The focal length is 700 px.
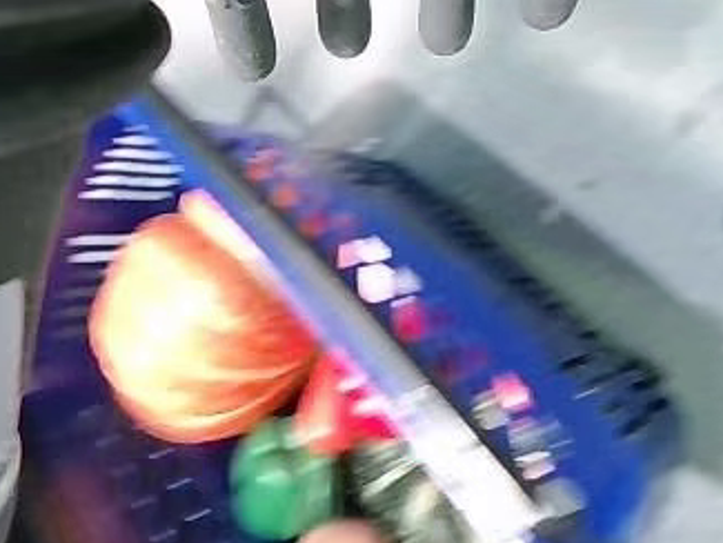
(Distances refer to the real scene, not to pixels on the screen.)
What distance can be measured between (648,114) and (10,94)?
60.9 centimetres

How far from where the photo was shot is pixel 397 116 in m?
0.735

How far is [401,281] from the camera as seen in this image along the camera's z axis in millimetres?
343

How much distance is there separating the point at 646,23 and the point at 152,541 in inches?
21.82

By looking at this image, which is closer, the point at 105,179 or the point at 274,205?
the point at 274,205

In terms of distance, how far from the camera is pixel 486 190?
2.225 ft

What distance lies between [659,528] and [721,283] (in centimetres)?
20.9

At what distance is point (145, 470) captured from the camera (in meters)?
0.539

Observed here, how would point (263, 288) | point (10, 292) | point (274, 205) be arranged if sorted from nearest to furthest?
1. point (10, 292)
2. point (274, 205)
3. point (263, 288)

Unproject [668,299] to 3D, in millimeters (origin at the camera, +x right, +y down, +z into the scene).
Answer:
(256, 22, 586)

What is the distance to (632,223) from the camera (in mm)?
599

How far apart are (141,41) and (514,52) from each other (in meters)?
0.639

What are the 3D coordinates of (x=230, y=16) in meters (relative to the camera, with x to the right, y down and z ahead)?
(-0.028, -0.054, 0.146)

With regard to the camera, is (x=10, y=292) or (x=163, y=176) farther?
(x=163, y=176)

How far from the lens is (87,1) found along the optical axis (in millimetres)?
55

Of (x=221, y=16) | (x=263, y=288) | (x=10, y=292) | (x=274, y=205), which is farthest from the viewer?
(x=263, y=288)

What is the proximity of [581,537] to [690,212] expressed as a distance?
39.2 centimetres

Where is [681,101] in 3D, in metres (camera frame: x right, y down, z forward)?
(0.266, -0.142, 0.569)

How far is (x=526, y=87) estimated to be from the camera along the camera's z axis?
647 millimetres

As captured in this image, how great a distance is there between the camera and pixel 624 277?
605 millimetres

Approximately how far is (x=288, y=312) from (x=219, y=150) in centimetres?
15.2

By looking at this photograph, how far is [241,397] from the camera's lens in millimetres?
488
